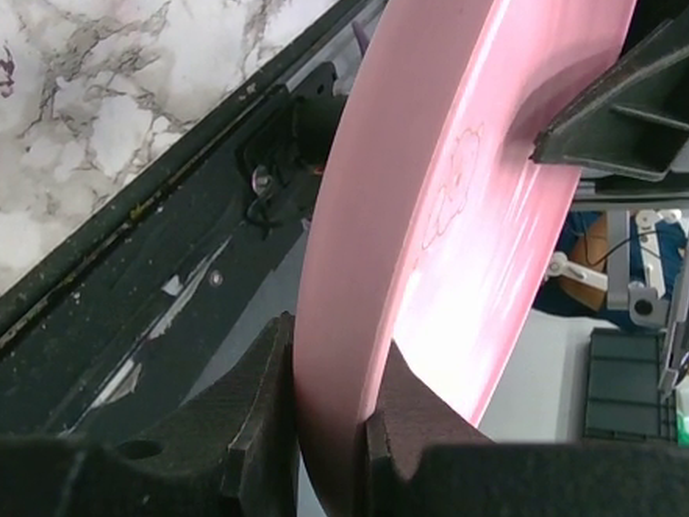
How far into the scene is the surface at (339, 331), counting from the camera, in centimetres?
9.3cm

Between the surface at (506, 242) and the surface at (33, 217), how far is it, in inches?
9.9in

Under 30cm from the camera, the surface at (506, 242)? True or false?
true

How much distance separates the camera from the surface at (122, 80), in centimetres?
38.6cm

